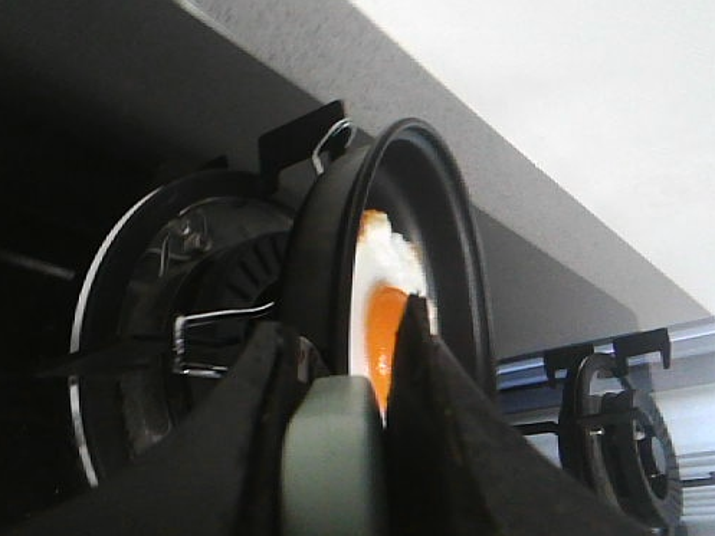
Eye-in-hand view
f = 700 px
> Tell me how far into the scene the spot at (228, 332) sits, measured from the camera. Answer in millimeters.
~226 mm
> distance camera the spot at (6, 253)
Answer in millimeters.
~239 mm
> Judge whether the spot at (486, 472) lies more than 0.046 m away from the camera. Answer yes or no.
yes
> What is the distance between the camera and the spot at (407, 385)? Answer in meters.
~0.11 m
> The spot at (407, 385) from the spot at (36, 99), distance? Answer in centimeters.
~21 cm
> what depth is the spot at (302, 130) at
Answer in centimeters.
~30 cm
